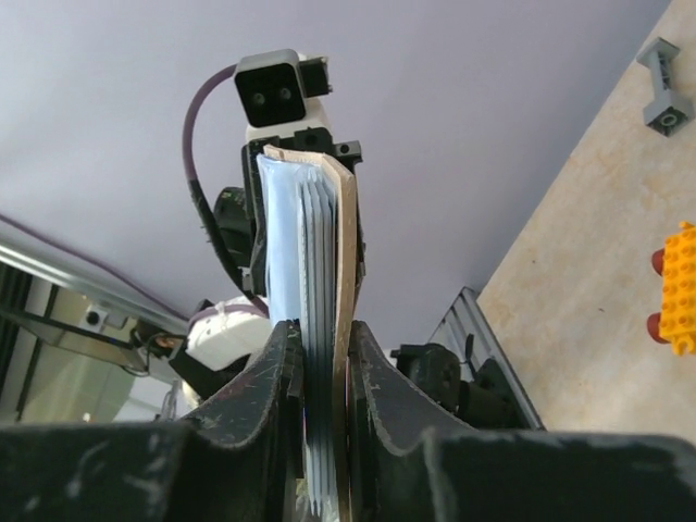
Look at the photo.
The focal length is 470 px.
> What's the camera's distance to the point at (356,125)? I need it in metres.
Around 0.737 m
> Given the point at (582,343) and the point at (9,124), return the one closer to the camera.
The point at (582,343)
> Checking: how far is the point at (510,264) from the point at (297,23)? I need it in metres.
Around 0.480 m
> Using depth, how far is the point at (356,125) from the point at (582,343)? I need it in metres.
Around 0.447 m
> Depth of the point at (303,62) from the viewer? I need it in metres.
Around 0.307 m
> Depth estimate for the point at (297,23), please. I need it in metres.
Around 0.682 m
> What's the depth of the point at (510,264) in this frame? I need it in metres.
Around 0.729 m
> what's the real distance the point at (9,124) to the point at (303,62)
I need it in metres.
Around 0.680 m
